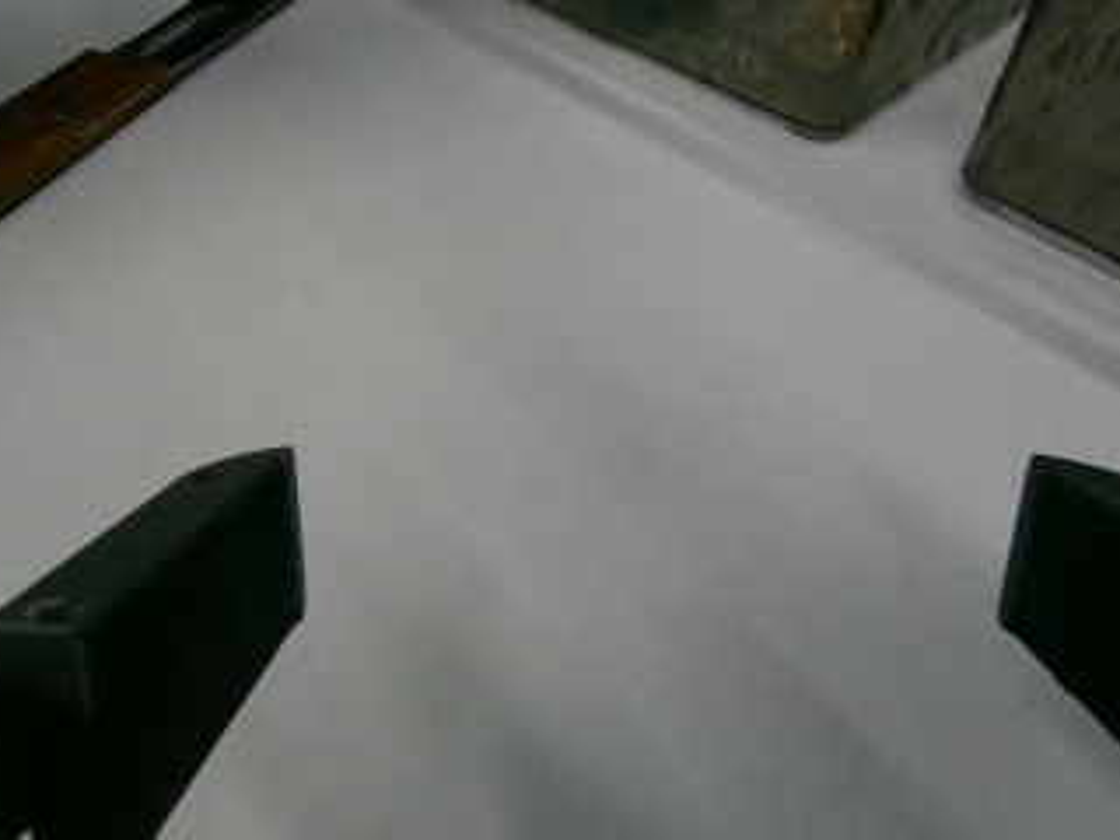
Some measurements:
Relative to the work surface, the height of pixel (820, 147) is 0.0 centimetres.
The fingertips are 2.9 centimetres off the work surface.
